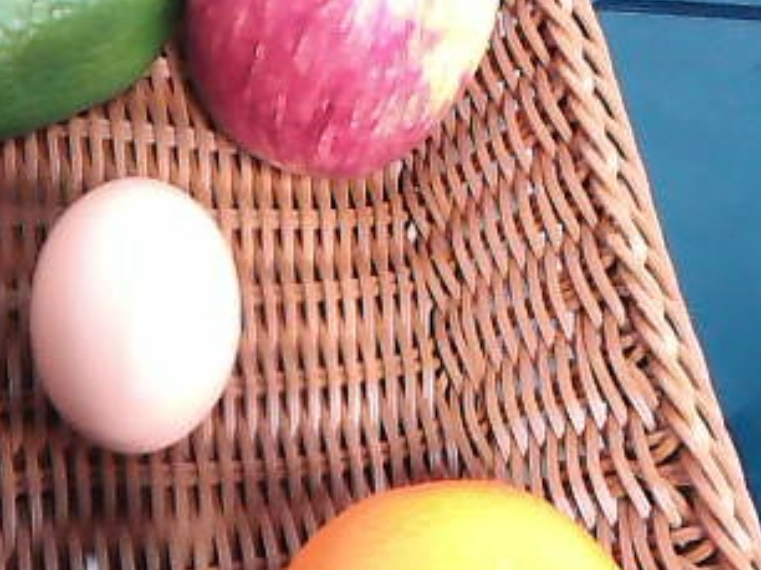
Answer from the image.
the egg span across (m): 0.04
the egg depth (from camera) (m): 0.22
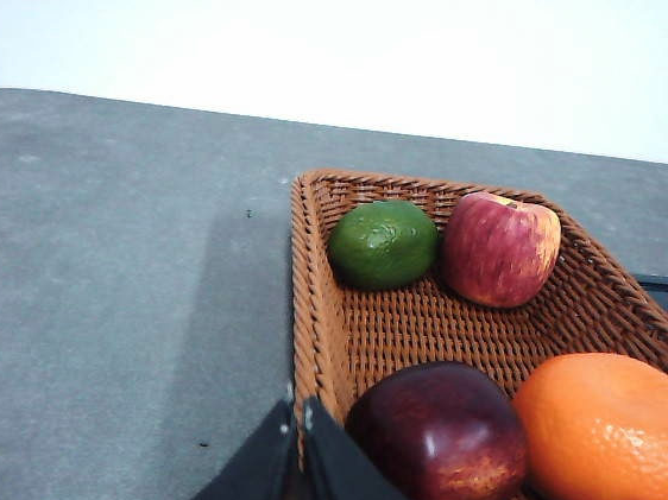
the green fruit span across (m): 0.07
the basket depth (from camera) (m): 0.32
